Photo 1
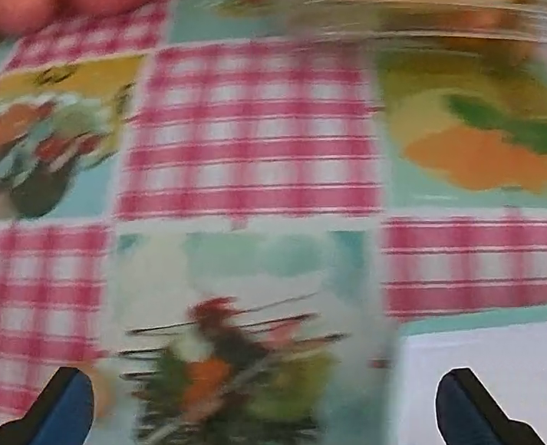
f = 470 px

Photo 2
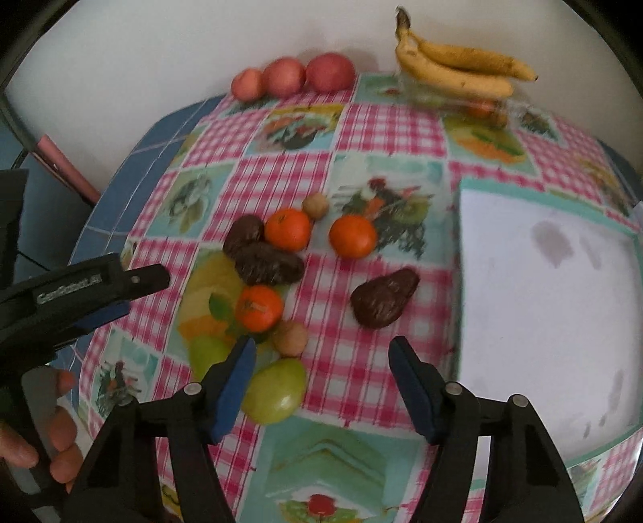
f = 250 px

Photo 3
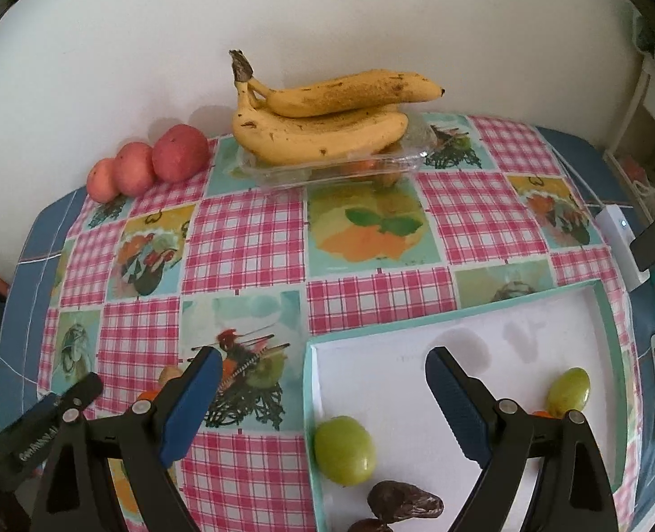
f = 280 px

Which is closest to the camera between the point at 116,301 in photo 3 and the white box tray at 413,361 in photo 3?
The white box tray at 413,361 in photo 3.
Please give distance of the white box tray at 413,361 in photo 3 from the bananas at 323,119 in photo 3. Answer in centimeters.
Straight line: 24.0 cm.
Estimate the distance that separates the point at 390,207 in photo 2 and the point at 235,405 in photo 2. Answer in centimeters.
It comes to 19.6 cm.
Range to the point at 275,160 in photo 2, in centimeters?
The point at 275,160 in photo 2 sits about 26.7 cm away.
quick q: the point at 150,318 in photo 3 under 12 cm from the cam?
no
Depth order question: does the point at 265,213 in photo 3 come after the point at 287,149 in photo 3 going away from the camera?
yes
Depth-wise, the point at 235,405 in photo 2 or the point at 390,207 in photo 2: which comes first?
The point at 235,405 in photo 2 is in front.
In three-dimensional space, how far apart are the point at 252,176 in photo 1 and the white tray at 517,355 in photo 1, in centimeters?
I get 14.2 cm.
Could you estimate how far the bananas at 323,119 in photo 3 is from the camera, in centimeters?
Depth: 25.3 cm.
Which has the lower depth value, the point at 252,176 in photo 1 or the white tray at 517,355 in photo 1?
The white tray at 517,355 in photo 1, I think.
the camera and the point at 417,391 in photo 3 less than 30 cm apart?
yes
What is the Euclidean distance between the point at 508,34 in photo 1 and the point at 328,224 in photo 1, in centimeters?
Looks like 13.5 cm.
